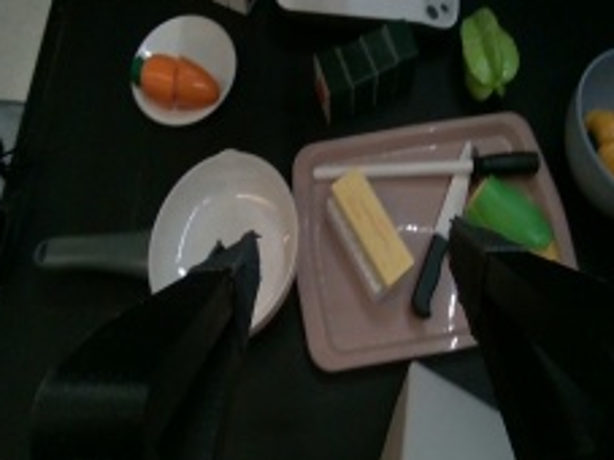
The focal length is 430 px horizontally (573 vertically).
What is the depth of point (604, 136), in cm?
36.4
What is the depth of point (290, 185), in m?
0.380
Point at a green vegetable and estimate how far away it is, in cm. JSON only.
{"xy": [490, 55], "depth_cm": 39.4}
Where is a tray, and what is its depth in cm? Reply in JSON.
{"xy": [344, 326], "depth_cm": 33.2}
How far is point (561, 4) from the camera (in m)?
0.469
